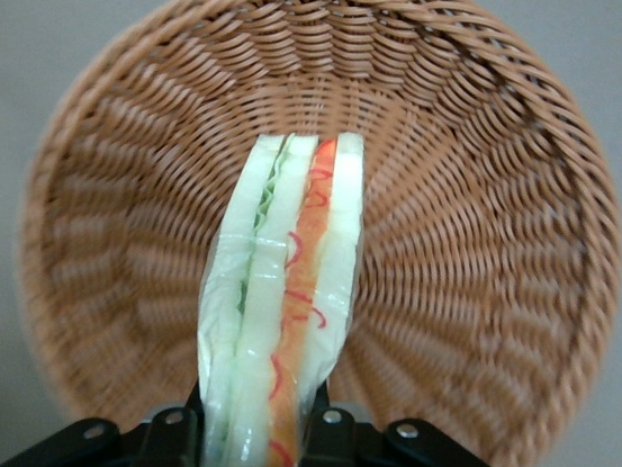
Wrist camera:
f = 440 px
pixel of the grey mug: Not visible.
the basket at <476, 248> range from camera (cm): 24.4
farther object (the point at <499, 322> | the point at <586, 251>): point at <499, 322>
